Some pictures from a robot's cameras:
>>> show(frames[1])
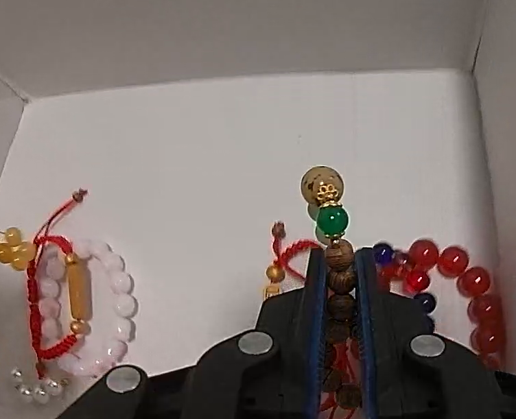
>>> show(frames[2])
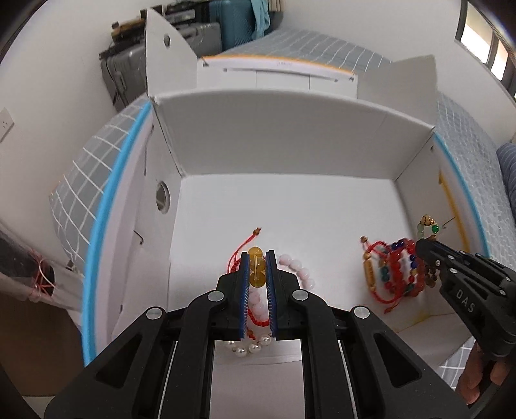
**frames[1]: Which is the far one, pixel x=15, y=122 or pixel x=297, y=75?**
pixel x=15, y=122

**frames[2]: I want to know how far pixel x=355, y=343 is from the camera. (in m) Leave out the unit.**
0.051

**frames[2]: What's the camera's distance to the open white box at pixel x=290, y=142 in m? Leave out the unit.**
0.206

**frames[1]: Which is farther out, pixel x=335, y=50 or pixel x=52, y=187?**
pixel x=52, y=187

